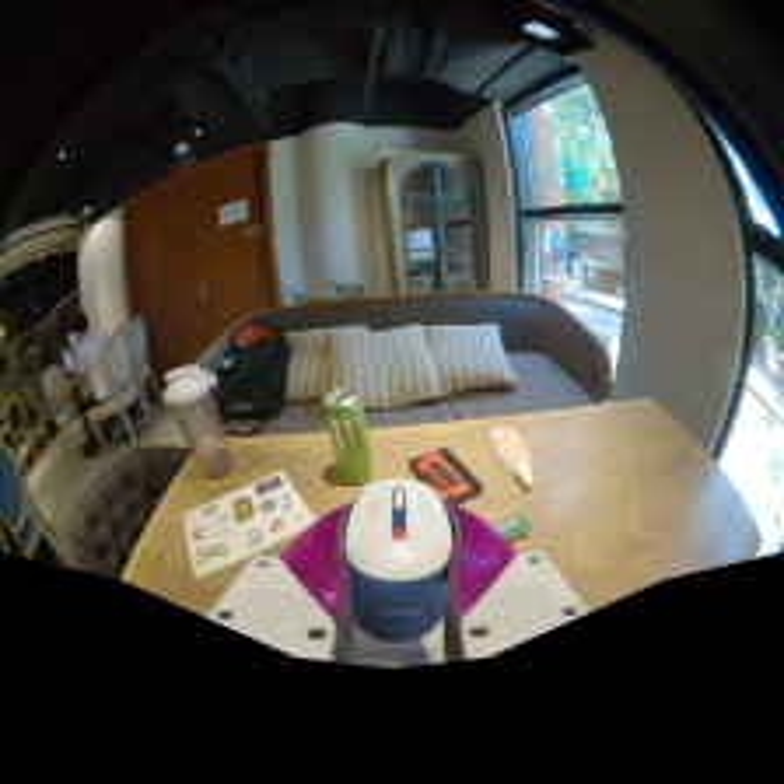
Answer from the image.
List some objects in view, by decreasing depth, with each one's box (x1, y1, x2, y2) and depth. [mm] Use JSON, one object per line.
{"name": "white chair", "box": [130, 315, 161, 399], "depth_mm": 2376}
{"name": "glass door cabinet", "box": [382, 154, 486, 294], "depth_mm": 2206}
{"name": "striped pillow", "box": [284, 326, 368, 402], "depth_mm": 1324}
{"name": "gray sofa", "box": [200, 294, 609, 434], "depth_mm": 1261}
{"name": "striped pillow", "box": [427, 322, 518, 396], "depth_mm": 1241}
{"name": "striped pillow", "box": [329, 326, 444, 410], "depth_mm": 1236}
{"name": "black backpack", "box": [214, 336, 290, 420], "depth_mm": 1229}
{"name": "white glue bottle", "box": [490, 427, 532, 490], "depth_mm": 496}
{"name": "clear plastic bottle", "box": [164, 364, 234, 480], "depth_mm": 432}
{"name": "green can", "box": [322, 388, 371, 486], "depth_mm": 425}
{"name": "sticker sheet", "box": [182, 472, 315, 578], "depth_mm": 411}
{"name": "small green object", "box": [494, 514, 532, 542], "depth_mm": 351}

